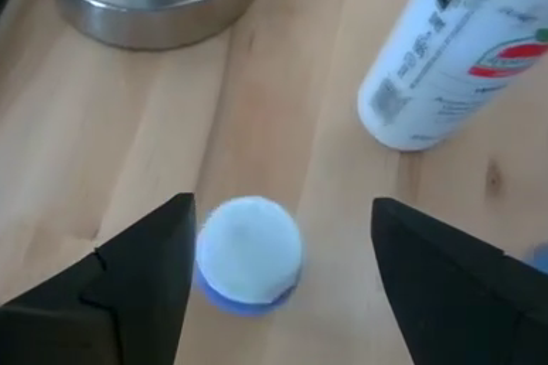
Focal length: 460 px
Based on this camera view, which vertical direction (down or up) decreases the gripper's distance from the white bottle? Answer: Up.
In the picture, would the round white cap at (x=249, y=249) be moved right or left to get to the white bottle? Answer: Right.
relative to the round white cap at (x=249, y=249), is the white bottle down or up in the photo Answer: Up.
